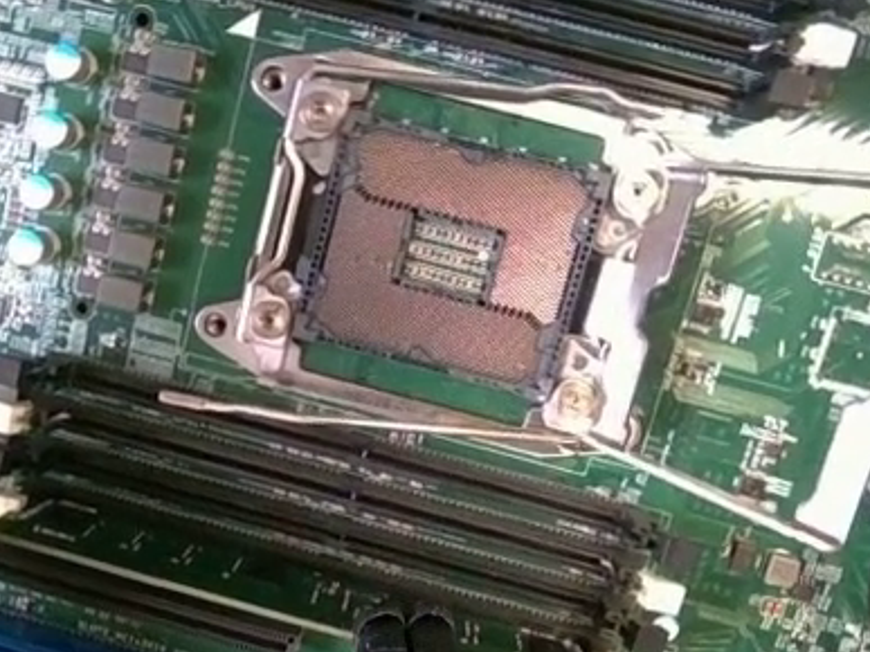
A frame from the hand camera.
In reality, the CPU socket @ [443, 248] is 6.3 centimetres wide.
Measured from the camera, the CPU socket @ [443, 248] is 19.5 centimetres away.
